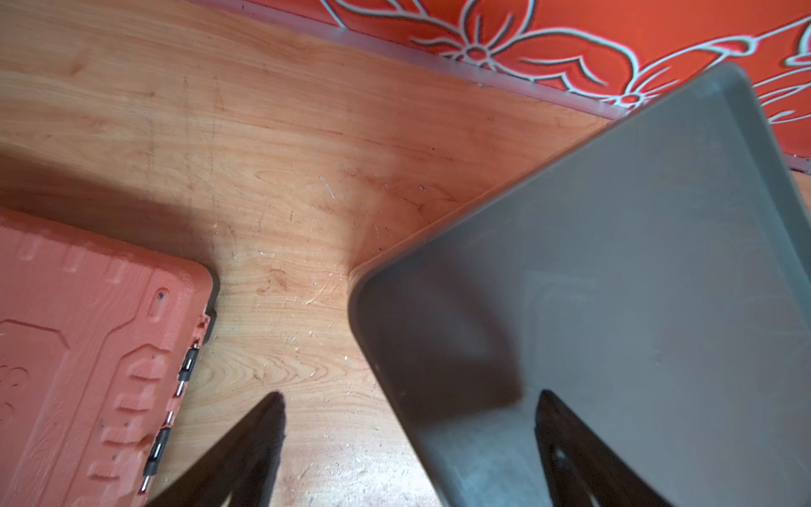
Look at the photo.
Find: distance between gripper tips and the red-orange ribbed case at (87,352). Use m. 0.24 m
